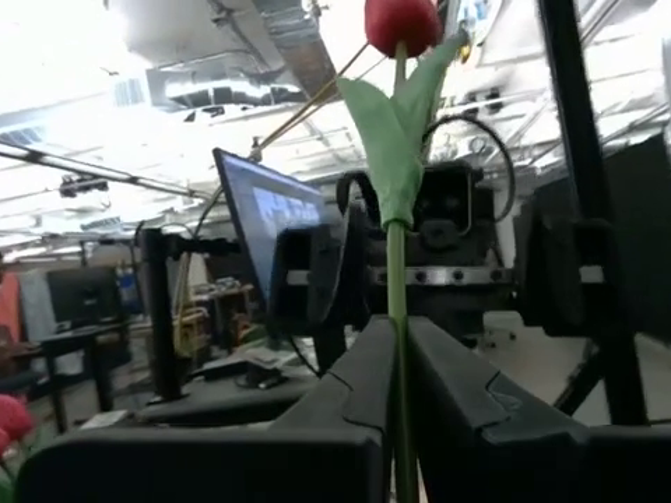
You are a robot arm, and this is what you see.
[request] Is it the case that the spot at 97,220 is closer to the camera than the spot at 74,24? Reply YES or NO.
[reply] NO
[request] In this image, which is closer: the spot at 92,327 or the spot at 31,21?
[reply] The spot at 31,21
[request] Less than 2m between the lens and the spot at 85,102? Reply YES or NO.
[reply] NO
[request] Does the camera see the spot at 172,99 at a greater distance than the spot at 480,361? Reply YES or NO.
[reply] YES
